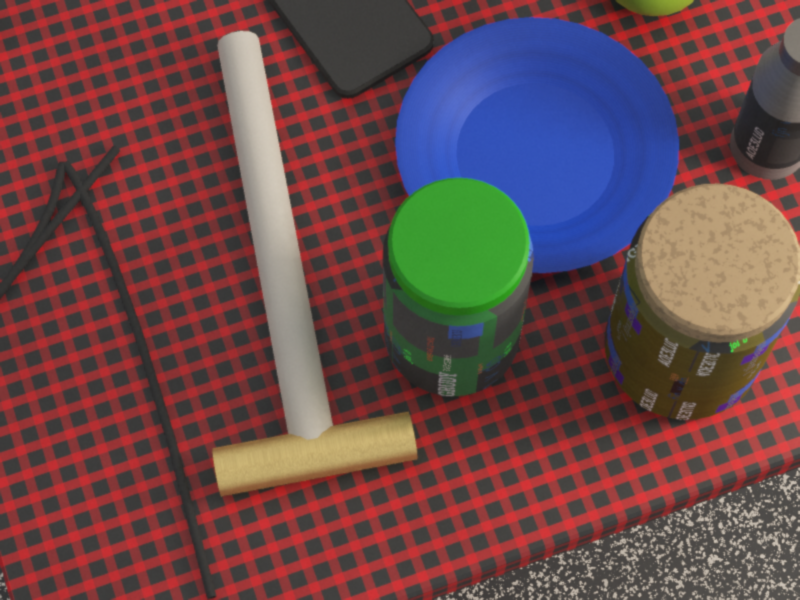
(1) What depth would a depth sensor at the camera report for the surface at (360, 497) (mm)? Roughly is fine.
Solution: approx. 1033 mm
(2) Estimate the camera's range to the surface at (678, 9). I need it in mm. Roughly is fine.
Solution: approx. 1118 mm
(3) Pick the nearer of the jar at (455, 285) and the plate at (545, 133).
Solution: the jar
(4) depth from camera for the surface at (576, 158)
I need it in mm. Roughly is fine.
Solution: approx. 1104 mm
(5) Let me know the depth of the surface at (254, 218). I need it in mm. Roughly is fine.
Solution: approx. 1072 mm
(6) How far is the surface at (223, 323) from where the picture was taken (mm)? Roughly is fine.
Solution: approx. 1071 mm
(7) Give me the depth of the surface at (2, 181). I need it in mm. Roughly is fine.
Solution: approx. 1103 mm
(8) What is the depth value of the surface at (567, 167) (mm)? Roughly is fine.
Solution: approx. 1102 mm
